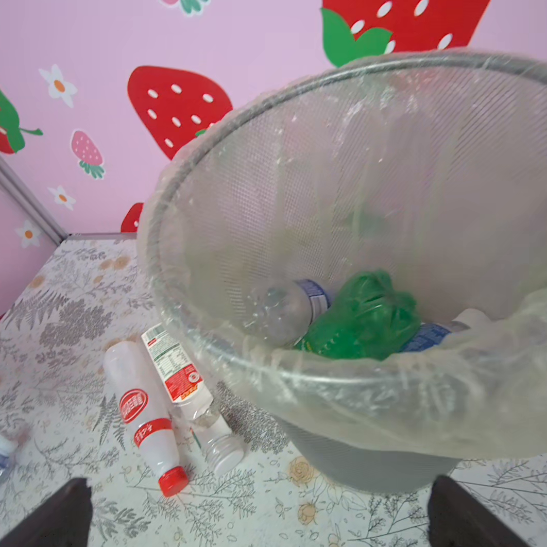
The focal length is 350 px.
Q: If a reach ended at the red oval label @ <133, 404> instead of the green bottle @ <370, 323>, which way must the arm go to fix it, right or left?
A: Right.
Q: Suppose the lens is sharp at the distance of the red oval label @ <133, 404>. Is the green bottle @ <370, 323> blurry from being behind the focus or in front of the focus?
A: In front of the focus.
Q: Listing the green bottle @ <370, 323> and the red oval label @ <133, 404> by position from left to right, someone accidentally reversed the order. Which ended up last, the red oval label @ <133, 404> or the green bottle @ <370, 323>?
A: The red oval label.
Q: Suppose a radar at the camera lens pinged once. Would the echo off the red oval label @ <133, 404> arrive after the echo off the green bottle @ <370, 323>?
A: Yes.
